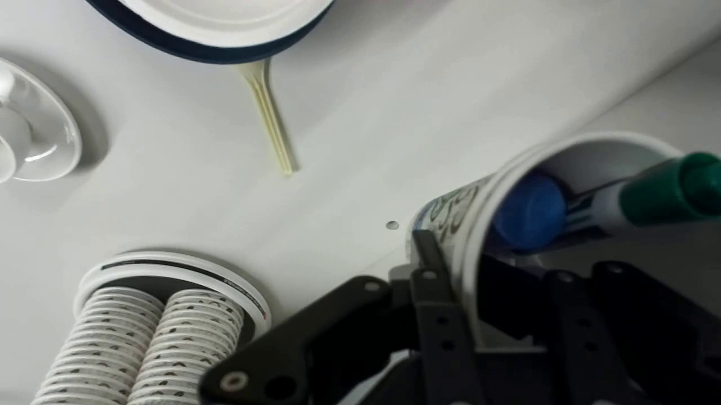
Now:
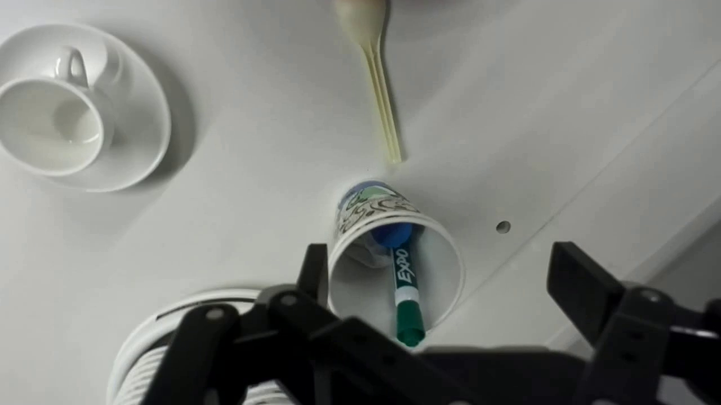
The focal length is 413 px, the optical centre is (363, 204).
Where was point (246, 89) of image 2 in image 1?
[145, 106]
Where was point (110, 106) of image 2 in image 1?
[24, 120]
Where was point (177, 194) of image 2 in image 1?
[101, 181]
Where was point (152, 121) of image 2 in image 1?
[65, 131]
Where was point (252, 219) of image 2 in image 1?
[169, 202]
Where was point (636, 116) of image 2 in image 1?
[516, 150]
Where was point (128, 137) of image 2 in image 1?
[47, 137]
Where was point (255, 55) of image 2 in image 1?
[149, 79]
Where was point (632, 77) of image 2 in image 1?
[514, 118]
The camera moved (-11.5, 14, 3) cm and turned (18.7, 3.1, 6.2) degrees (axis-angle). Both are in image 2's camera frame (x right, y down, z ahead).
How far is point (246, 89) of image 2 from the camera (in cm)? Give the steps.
In image 1: (145, 106)
Lens distortion: small
Corrected for the turn = (145, 106) rotated by (-18.7, -3.1, -6.2) degrees = (117, 267)
Parallax in y = 267 - 89 = 178 px
Pixels from centre = 267 - 204 = 63 px
Depth = (focal length × move down - pixels from centre × move ahead) / parallax = (413 × 14 - 63 × 3) / 178 = (5782 - 189) / 178 = 5593 / 178 = 31.4 cm
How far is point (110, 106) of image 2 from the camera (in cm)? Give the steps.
In image 1: (24, 120)
Lens distortion: small
Corrected for the turn = (24, 120) rotated by (-18.7, -3.1, -6.2) degrees = (-16, 296)
Parallax in y = 296 - 106 = 190 px
Pixels from centre = 296 - 204 = 92 px
Depth = (focal length × move down - pixels from centre × move ahead) / parallax = (413 × 14 - 92 × 3) / 190 = (5782 - 276) / 190 = 5506 / 190 = 29.0 cm
